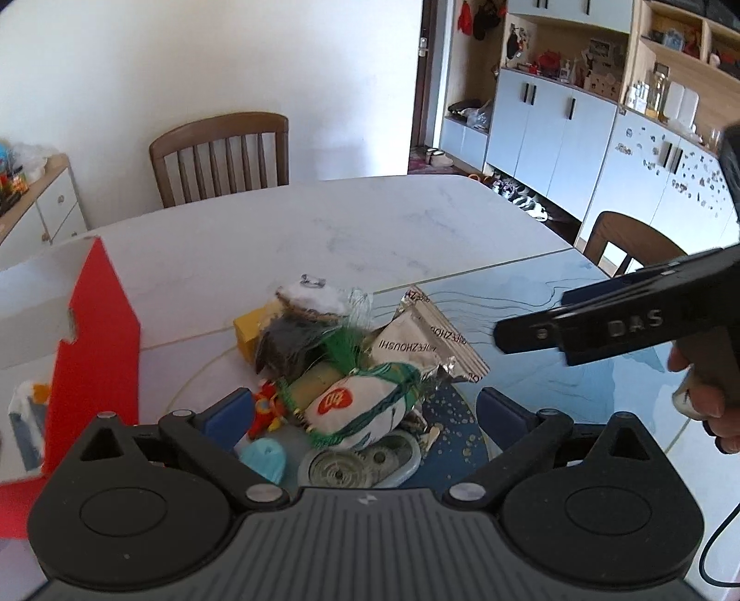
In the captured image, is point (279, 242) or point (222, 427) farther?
point (279, 242)

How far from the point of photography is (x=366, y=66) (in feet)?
3.39

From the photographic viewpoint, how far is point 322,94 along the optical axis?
1049 millimetres

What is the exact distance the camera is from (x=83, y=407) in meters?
0.14

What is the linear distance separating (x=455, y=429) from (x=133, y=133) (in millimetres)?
1223

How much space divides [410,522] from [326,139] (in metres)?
1.32

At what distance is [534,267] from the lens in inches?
16.09

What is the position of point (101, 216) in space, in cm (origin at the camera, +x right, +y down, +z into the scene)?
(-95.9, -32.7, 94.8)

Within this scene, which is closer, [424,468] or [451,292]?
[424,468]

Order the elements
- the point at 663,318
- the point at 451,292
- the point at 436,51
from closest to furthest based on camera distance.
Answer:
the point at 663,318, the point at 451,292, the point at 436,51

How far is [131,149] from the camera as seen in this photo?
0.87m

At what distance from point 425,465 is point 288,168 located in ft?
3.55

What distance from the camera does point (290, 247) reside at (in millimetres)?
409

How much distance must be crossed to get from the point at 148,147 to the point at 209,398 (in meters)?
1.07

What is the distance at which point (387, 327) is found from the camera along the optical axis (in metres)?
0.27

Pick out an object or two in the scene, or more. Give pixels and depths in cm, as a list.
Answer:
- foil packet (430, 345): 24.7 cm
- white pouch (356, 407): 18.0 cm

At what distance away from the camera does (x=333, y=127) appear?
1.16m

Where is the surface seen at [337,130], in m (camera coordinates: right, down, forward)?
(-0.109, -0.658, 1.174)
